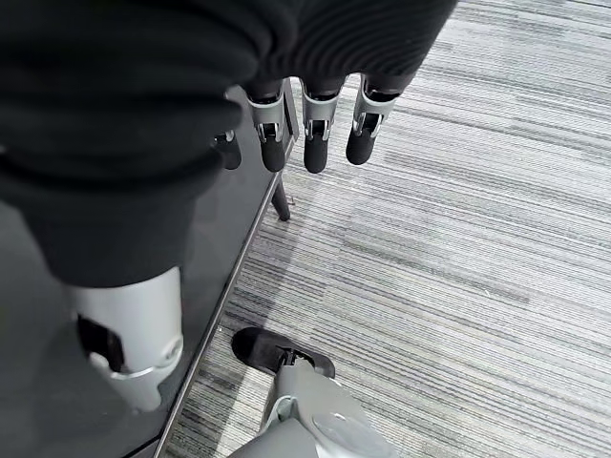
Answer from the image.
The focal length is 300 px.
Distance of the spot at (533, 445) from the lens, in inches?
Looks like 18.2 inches.
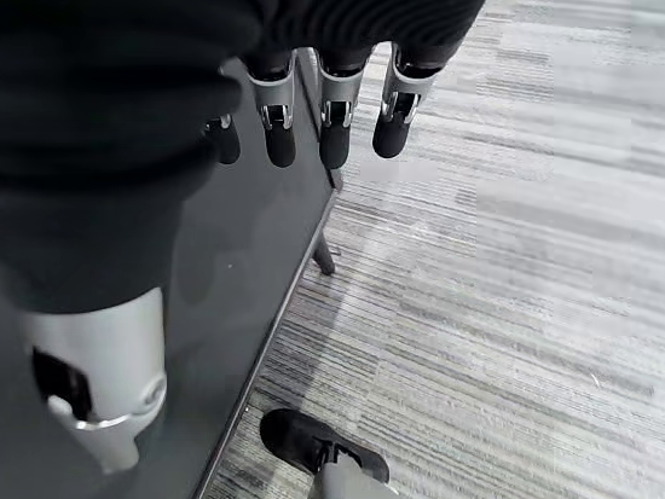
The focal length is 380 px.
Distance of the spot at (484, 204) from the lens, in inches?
Looks like 26.1 inches.
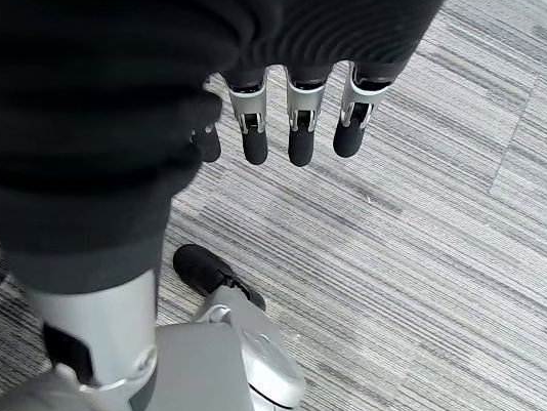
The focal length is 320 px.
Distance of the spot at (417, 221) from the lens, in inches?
Looks like 23.8 inches.
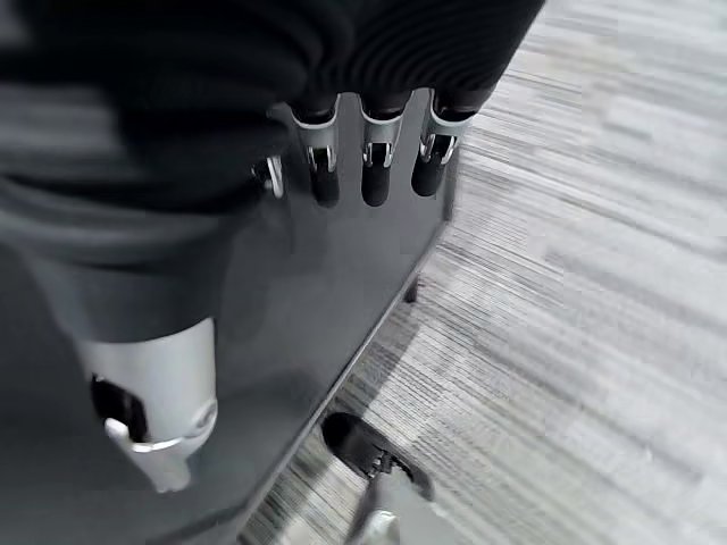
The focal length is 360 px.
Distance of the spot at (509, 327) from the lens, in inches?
Looks like 23.9 inches.
